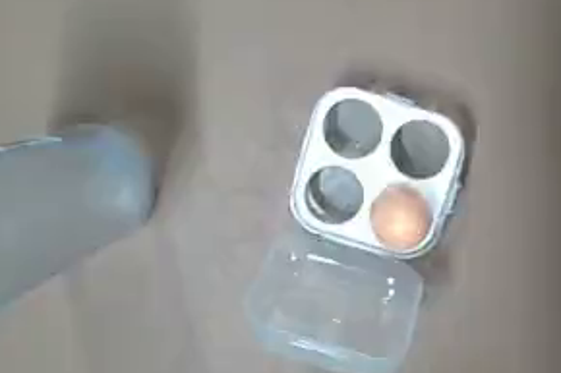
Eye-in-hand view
The width of the brown egg near (397, 211) is 4 cm.
To grasp the egg carton near (372, 142), the gripper must open about 11 cm.
The camera is separated from the brown egg near (397, 211) by 49 cm.
